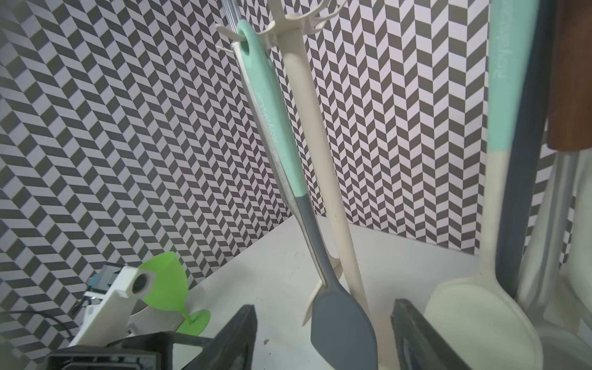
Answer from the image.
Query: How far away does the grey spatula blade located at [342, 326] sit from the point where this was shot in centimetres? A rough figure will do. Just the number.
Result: 21
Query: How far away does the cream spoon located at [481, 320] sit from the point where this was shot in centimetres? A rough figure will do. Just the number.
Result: 17
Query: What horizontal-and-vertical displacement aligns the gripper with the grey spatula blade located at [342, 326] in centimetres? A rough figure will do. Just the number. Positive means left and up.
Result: -3, -12
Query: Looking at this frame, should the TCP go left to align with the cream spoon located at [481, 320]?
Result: nope
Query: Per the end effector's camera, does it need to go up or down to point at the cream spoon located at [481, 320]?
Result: down
